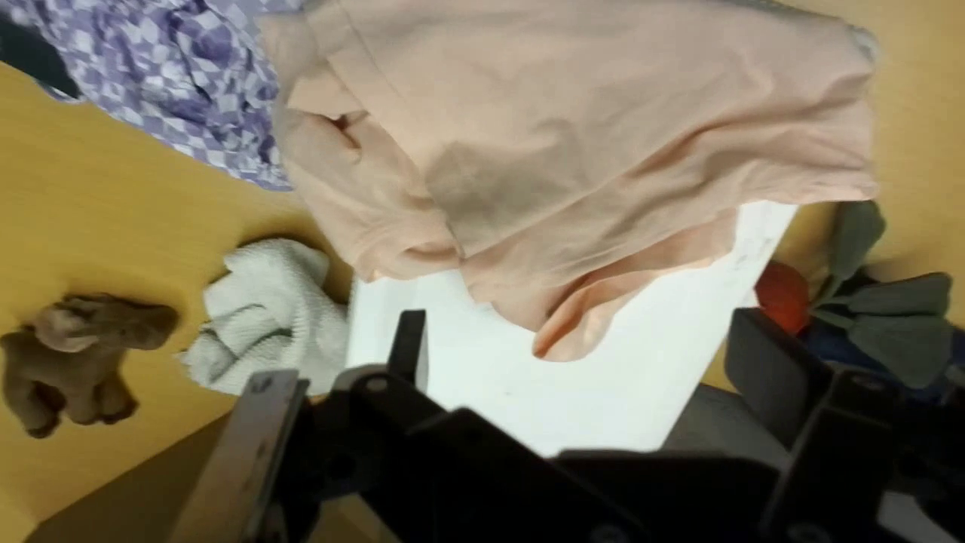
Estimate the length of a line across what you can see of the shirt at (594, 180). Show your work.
True size ≈ 33.1 cm
Edges: (290, 180), (874, 180)
Size in the image = 874 - 290 = 584 px
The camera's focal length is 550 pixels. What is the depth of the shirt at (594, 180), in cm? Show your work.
Distance from the camera = focal length * true size / size in the image = 550 * 33.1 / 584 = 31.2 cm
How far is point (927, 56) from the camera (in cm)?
44.8
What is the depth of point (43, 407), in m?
0.594
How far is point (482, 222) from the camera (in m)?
0.309
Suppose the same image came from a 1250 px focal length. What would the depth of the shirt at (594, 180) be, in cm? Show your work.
Distance from the camera = focal length * true size / size in the image = 1250 * 33.1 / 584 = 70.8 cm
